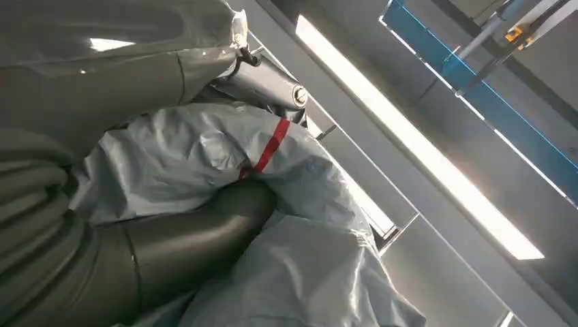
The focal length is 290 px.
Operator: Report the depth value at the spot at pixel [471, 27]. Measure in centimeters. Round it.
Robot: Maybe 152 centimeters.
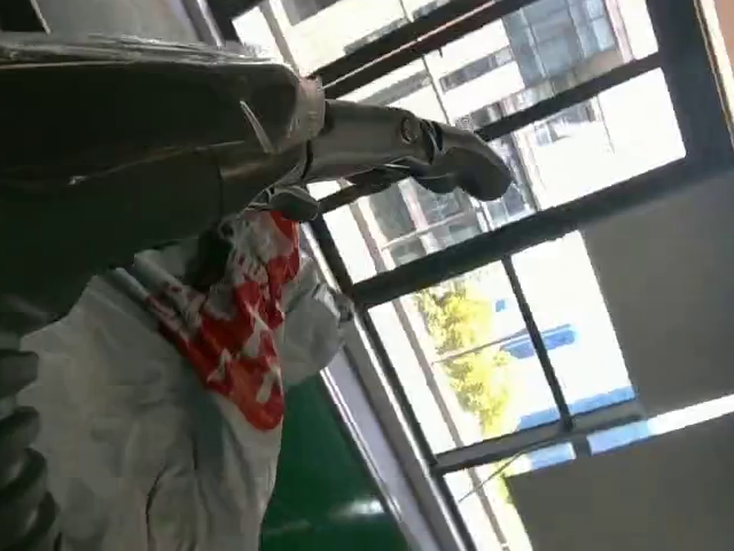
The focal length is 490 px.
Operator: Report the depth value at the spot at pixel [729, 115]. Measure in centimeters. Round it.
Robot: Maybe 159 centimeters.
